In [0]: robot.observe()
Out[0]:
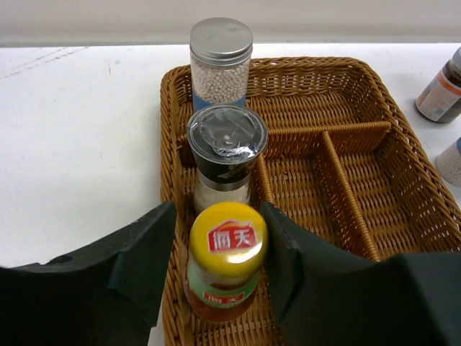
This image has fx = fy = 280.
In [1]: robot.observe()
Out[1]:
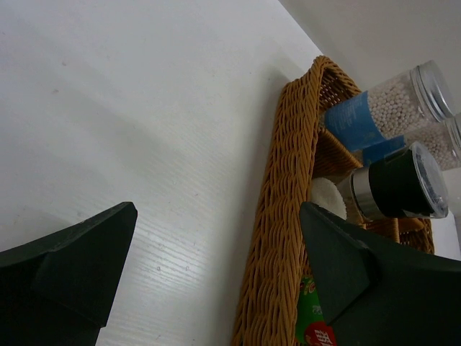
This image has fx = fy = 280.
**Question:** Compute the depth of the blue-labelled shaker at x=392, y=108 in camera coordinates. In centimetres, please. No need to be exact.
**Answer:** Somewhere near 27 cm.

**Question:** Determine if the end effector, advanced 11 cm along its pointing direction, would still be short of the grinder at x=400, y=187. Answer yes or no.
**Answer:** No.

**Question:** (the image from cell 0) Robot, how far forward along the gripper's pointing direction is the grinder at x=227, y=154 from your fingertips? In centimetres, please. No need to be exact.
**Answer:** About 6 cm along the axis.

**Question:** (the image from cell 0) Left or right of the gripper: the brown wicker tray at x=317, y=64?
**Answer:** Looks like right.

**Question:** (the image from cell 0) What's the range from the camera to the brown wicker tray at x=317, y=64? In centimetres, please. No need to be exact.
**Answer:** Approximately 39 cm.

